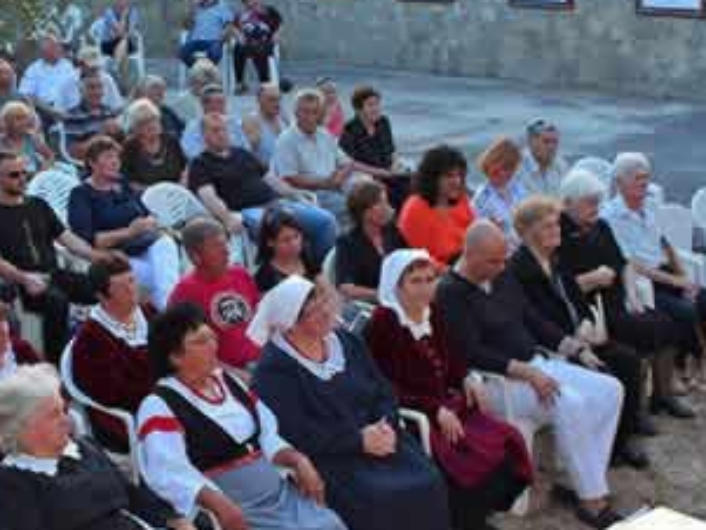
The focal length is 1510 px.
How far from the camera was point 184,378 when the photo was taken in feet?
15.1

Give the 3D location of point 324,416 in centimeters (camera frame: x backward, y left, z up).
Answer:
(-492, 9, -49)

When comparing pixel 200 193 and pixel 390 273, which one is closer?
pixel 390 273

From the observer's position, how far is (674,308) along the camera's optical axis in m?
6.84

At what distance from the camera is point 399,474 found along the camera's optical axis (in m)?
4.99

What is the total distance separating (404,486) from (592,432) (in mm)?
1067

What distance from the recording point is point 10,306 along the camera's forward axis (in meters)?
6.59

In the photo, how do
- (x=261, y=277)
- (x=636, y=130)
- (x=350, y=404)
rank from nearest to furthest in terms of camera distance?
1. (x=350, y=404)
2. (x=261, y=277)
3. (x=636, y=130)

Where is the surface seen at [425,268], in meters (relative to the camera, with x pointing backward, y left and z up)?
(-5.44, -0.26, -0.01)

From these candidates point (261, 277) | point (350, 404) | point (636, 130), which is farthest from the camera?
point (636, 130)

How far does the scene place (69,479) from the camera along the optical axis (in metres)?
4.00

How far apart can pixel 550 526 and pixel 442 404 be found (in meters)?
0.63

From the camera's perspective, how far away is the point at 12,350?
5.23m

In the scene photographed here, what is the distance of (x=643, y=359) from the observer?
6522mm

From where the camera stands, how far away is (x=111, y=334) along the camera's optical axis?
5.27 metres

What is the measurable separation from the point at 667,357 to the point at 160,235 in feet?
7.94

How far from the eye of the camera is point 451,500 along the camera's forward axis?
213 inches

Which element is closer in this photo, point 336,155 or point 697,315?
point 697,315

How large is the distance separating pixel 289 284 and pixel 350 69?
11883 millimetres

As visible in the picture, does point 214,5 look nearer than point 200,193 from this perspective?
No

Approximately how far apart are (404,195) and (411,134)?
4.02 metres

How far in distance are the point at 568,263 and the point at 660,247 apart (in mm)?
690

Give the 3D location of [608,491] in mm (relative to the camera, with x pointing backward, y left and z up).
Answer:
(-5918, -985, -877)
